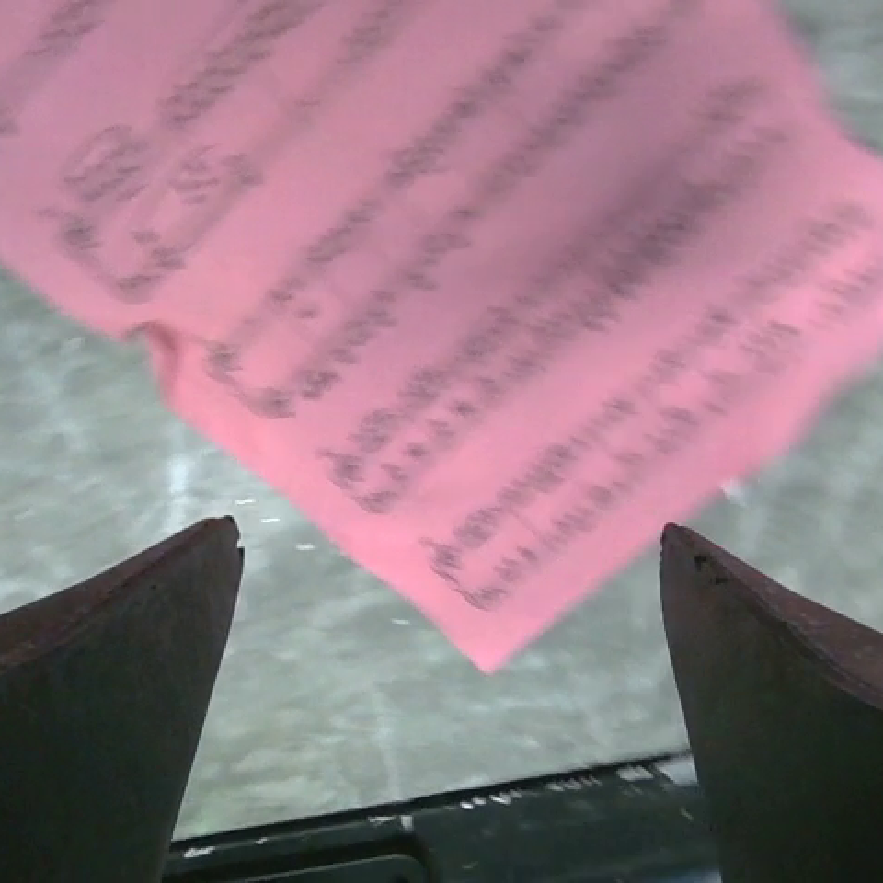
Q1. What is the projected distance from the fingertips to the pink page at (510,256) along the approach direction? Use cm. Roughly is fine. Tell me briefly.
A1. It's 12 cm.

